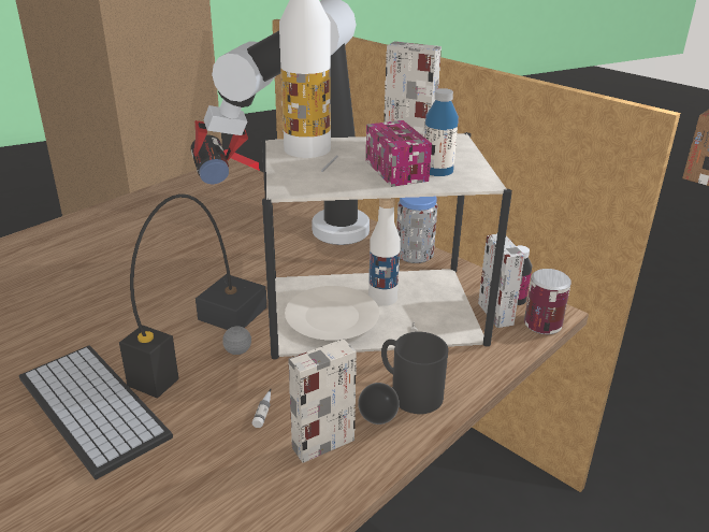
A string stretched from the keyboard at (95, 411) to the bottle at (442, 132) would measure 2.4 feet.
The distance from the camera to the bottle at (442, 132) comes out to 3.9 feet.
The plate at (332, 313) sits 4.6 feet from the camera.
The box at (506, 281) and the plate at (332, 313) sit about 1.1 feet from each other.
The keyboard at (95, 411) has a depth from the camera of 3.8 feet.
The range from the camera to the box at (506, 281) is 4.4 feet.
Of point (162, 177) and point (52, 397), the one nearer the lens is point (52, 397).
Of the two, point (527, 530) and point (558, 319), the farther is point (527, 530).
